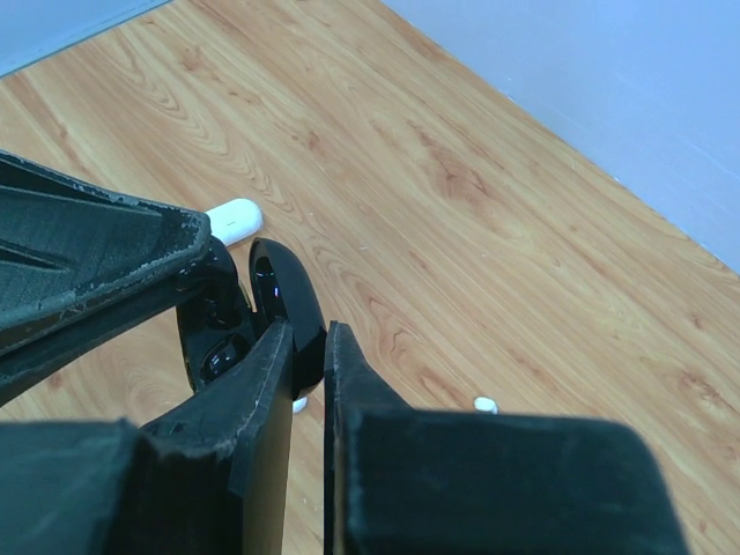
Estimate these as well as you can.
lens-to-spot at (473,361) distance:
47.1 cm
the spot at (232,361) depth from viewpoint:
14.2 cm
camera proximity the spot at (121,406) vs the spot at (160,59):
the spot at (121,406)
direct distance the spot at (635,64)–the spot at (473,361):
33.9 cm
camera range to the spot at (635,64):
51.6 cm
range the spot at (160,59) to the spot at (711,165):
61.2 cm
